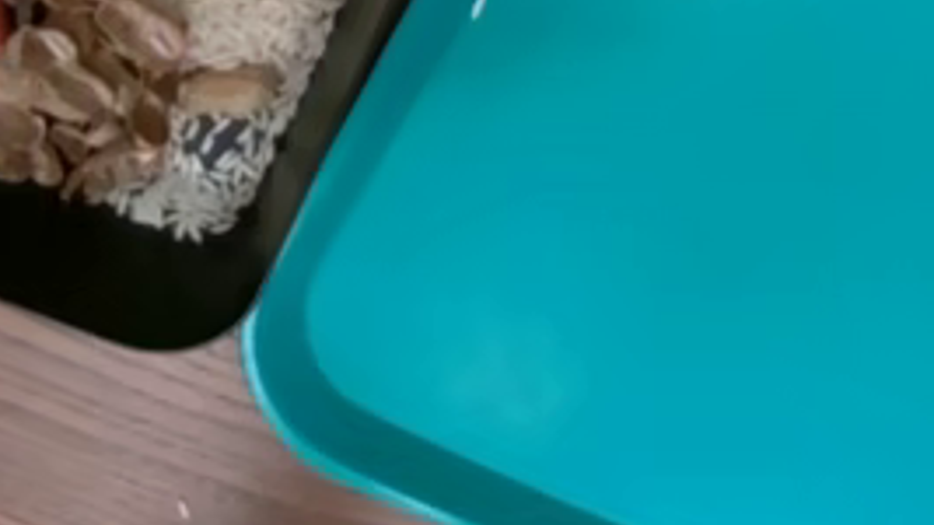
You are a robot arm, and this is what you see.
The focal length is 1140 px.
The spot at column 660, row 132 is 0.0 centimetres above the work surface.
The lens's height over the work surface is 26.9 centimetres.
